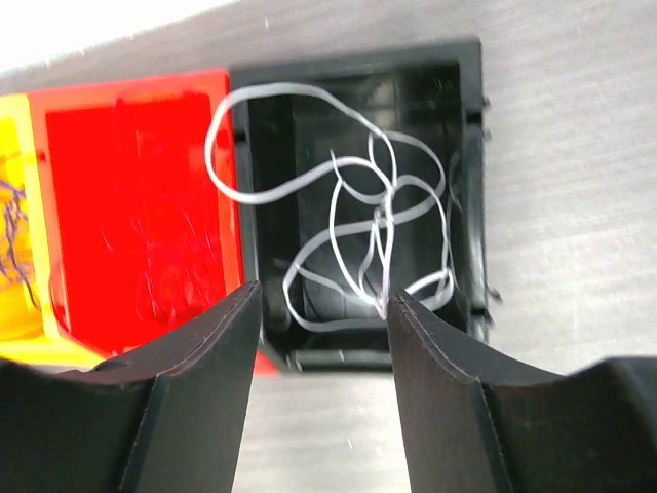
the black bin at column 421, row 91 sideways correction (metres; count right as positive) = 0.053
depth to the black bin at column 421, row 91 (metres) = 0.225
